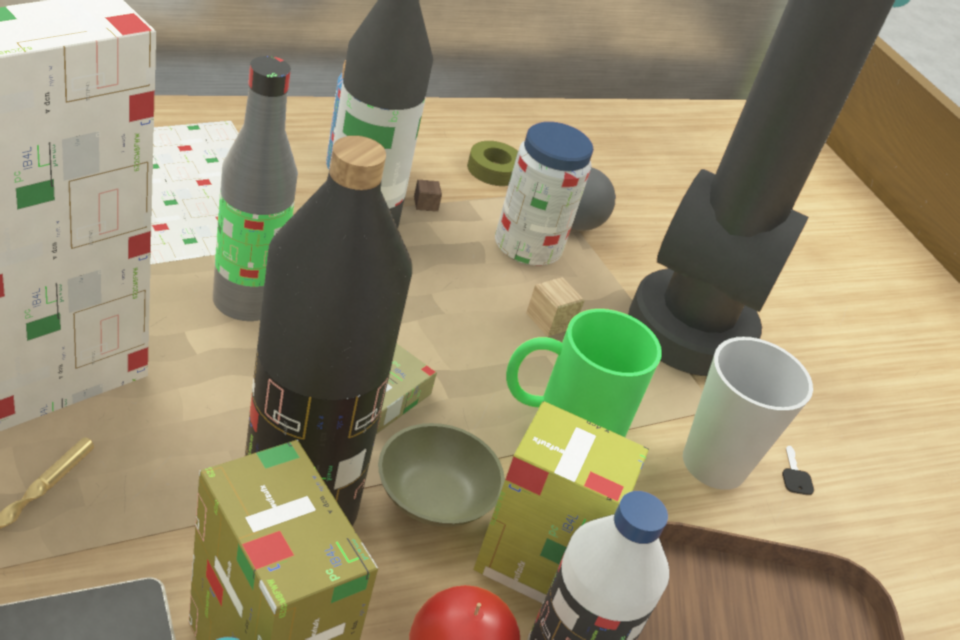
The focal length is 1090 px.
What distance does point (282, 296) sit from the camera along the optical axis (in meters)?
0.640

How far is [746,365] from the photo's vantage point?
908 millimetres

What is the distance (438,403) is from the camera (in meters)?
0.917

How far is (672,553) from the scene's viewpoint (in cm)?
84.9

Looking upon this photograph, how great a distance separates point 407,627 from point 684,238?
0.416 metres

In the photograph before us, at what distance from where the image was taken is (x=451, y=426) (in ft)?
2.823

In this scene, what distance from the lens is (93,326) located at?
2.611 ft

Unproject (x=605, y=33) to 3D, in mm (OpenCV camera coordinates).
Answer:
(160, -365, 1392)

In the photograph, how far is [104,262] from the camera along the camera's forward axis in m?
0.765

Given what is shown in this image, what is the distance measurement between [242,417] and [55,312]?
0.168 meters

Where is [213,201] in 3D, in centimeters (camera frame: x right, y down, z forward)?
(-25.7, -11.4, 105.5)

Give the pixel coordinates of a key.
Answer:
[796,477]

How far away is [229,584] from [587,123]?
2.796 feet

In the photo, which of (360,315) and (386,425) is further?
(386,425)

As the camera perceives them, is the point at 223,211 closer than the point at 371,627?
No

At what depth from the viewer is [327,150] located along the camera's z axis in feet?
3.717

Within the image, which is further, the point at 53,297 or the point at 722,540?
the point at 722,540

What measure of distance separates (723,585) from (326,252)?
42.3 centimetres
